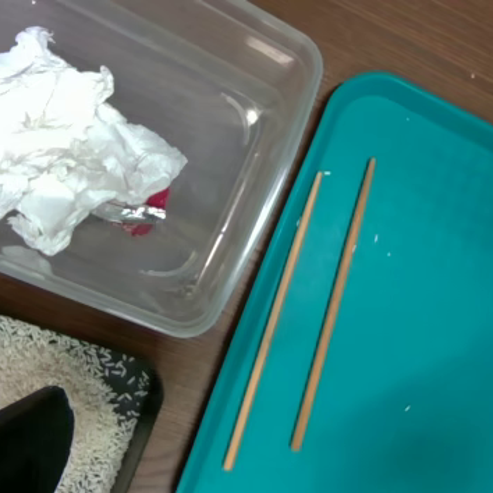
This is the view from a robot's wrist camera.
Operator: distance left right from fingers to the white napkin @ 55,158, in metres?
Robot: Left 0.142m.
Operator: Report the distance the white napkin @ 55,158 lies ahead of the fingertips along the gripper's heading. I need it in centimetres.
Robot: 19.8cm.
